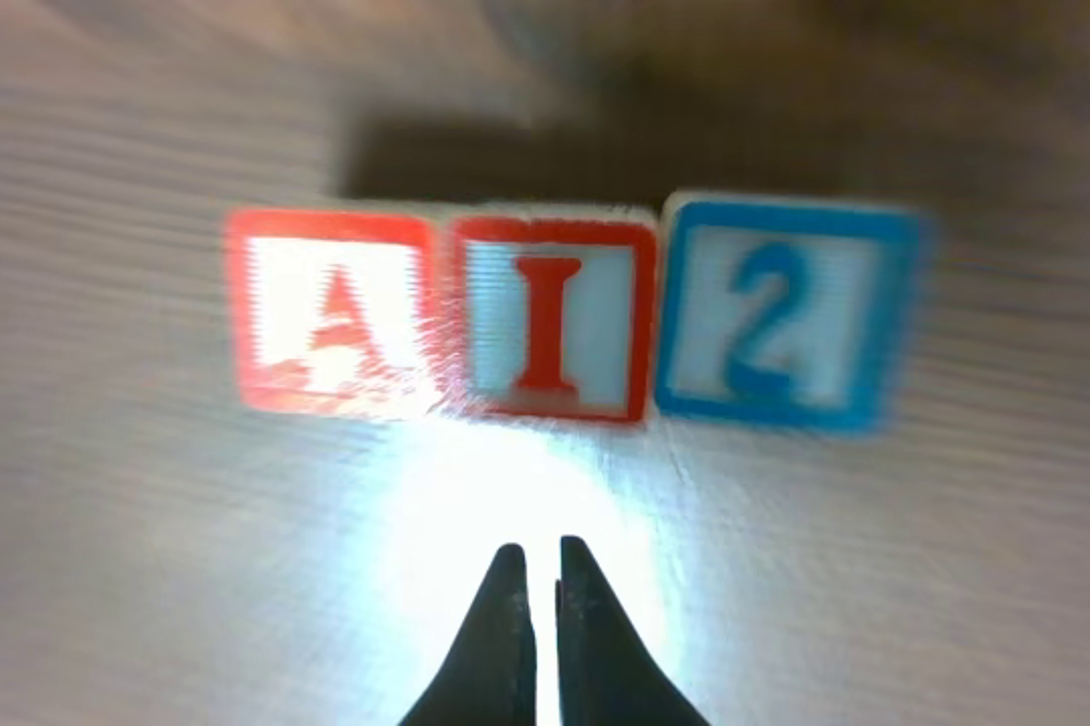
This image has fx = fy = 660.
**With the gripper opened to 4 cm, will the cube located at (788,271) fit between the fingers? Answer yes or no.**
yes

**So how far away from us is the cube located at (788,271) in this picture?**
approx. 7.9 cm

